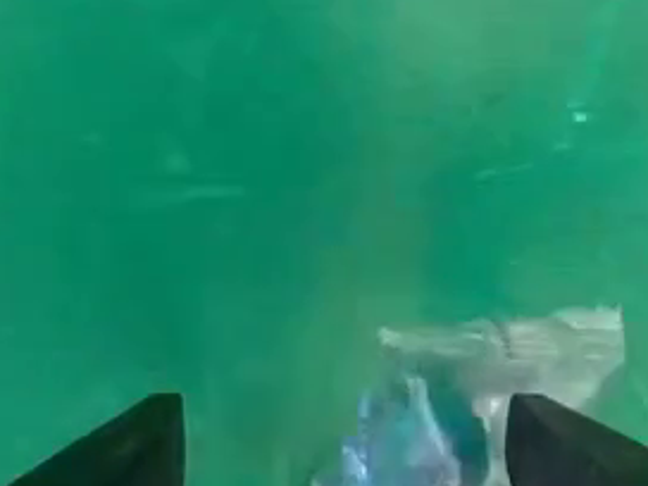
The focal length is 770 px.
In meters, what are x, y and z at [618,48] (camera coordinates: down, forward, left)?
(-0.023, 0.095, -0.035)

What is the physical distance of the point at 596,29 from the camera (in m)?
0.09

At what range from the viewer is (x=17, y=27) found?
88 millimetres

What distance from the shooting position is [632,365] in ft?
0.37

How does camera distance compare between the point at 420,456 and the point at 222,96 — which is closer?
the point at 222,96

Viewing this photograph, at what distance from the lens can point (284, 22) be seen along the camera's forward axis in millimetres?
91

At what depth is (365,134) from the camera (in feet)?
0.32

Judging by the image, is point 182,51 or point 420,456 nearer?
point 182,51

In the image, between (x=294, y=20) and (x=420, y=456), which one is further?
(x=420, y=456)

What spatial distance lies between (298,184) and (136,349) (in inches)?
1.25

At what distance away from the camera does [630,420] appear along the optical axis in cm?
11.5

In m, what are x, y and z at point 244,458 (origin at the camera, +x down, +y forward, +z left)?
(0.032, 0.112, 0.012)

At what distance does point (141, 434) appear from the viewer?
0.09 meters

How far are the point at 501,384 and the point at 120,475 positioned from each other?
5.7cm

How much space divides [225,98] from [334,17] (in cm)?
1.6

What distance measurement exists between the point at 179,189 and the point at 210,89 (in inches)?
0.51

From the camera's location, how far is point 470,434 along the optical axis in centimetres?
11.3

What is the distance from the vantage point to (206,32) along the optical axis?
9.0 cm

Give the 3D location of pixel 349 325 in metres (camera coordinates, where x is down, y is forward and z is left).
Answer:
(0.011, 0.105, -0.003)

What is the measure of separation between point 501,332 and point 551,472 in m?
0.02

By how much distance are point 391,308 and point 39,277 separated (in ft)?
0.15
